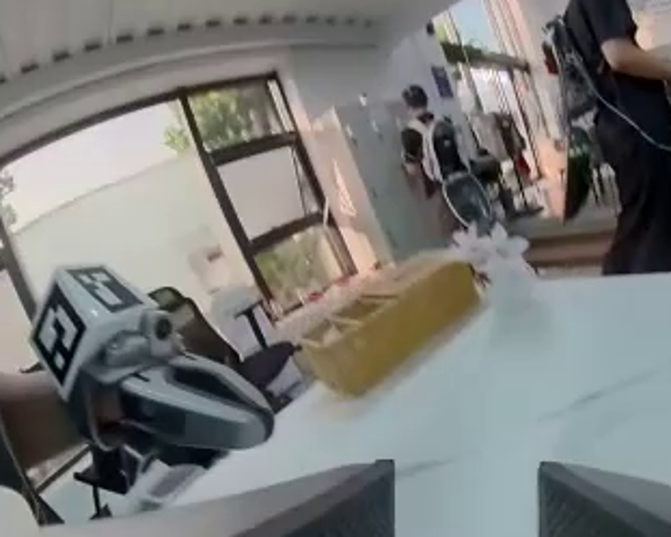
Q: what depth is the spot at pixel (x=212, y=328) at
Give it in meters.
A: 2.24 m.
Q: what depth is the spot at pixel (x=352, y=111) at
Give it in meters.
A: 2.88 m.
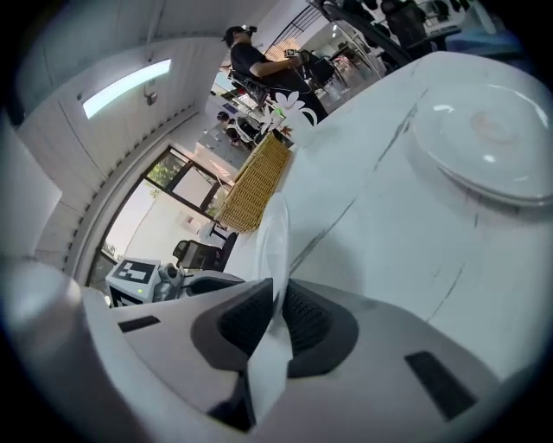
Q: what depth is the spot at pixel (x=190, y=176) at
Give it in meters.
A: 2.62 m.
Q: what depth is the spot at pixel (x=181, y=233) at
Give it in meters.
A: 2.22 m.
